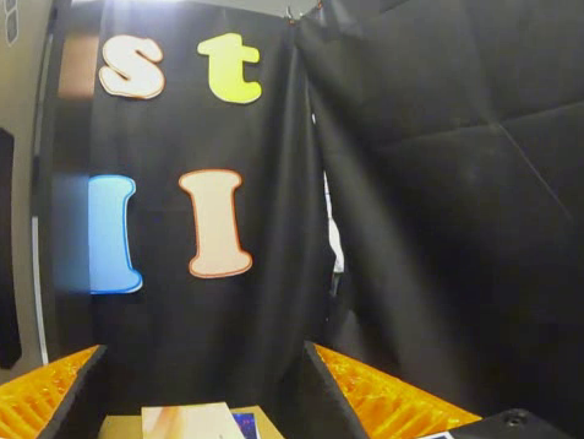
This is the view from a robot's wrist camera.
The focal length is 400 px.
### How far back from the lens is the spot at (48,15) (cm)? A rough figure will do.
30 cm

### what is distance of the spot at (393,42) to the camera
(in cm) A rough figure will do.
81 cm

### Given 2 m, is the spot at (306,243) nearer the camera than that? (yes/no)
Yes

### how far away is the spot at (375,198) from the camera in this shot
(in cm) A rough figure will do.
91 cm

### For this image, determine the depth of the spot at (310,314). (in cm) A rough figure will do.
100 cm

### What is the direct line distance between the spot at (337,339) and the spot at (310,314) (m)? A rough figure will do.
0.11 m

